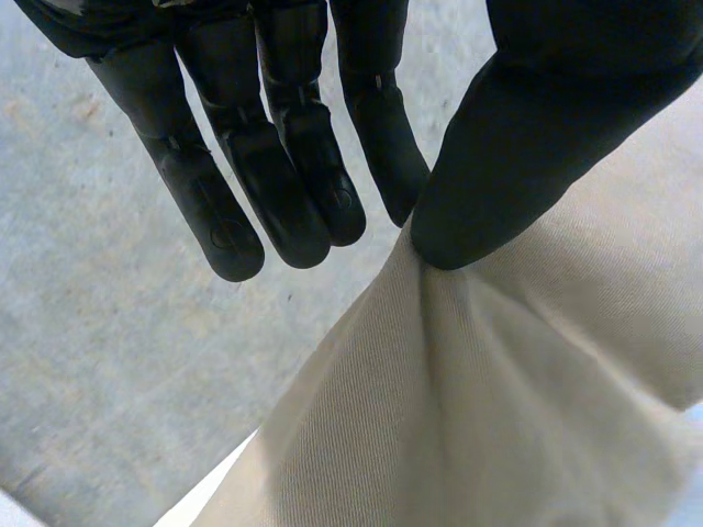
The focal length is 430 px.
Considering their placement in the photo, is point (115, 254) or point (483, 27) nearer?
point (115, 254)

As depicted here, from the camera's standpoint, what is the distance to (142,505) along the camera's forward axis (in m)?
0.500

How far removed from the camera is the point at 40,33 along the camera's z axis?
17.74 inches

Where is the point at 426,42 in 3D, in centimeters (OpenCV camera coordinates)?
(10.4, -31.6, 60.2)

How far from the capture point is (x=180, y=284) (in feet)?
1.661

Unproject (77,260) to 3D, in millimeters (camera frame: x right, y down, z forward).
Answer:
(-302, -7, 469)

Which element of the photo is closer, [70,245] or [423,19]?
[70,245]

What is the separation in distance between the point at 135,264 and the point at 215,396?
0.604ft

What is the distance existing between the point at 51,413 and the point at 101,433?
5.6cm

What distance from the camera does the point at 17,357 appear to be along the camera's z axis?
454 millimetres

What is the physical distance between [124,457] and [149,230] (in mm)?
264

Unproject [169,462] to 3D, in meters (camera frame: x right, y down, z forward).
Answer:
(-0.217, 0.233, 0.509)

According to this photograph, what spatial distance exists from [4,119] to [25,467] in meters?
0.369

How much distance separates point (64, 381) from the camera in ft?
1.540

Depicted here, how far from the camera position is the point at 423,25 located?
59.9 centimetres

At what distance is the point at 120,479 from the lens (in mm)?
492

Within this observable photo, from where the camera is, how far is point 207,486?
1.638 ft

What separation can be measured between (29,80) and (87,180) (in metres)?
0.113

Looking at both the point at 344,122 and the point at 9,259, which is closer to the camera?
the point at 9,259

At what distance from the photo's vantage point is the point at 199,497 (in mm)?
488

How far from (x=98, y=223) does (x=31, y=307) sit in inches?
4.42
